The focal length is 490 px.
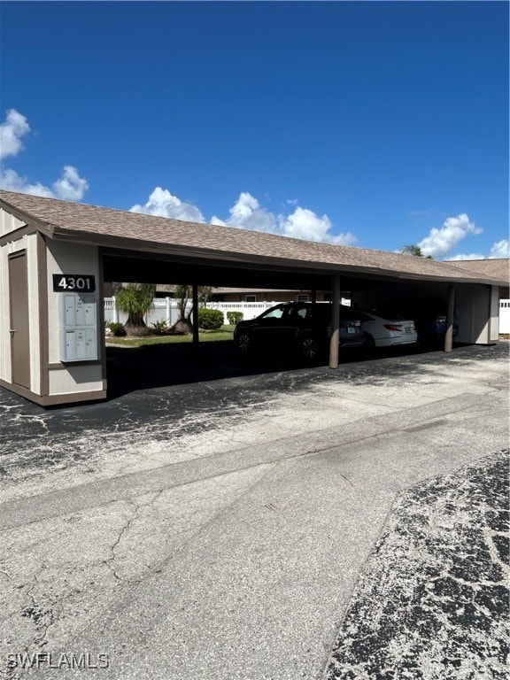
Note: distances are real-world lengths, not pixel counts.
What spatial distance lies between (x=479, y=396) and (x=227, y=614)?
7.65 meters

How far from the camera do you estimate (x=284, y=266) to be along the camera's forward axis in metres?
11.0

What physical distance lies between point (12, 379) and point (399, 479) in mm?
7240

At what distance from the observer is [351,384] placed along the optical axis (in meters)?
10.4

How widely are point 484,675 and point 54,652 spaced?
2.05 m

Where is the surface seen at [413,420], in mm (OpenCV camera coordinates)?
(2300, 1166, 7199)

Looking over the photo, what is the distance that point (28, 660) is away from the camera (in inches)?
93.2

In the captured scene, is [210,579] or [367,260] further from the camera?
[367,260]

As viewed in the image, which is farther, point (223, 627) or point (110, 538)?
point (110, 538)

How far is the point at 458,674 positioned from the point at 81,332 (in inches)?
275

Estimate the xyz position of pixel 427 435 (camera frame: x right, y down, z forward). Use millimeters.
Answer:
(2215, 1224, 6363)

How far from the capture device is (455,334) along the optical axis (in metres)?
18.9

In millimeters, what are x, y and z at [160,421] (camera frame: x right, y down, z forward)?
(-1360, 1181, 7133)

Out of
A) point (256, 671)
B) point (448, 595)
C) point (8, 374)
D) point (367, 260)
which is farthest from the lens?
point (367, 260)

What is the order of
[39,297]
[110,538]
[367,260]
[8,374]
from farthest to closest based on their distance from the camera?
[367,260] → [8,374] → [39,297] → [110,538]

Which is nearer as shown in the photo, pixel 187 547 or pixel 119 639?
pixel 119 639

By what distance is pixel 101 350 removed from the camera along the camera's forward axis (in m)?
8.30

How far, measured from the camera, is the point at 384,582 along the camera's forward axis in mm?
3045

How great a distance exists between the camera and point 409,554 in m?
3.37

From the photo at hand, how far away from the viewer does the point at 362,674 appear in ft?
7.55

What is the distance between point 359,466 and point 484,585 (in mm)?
2143

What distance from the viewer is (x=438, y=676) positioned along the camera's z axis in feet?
7.52

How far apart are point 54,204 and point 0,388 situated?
12.6 ft
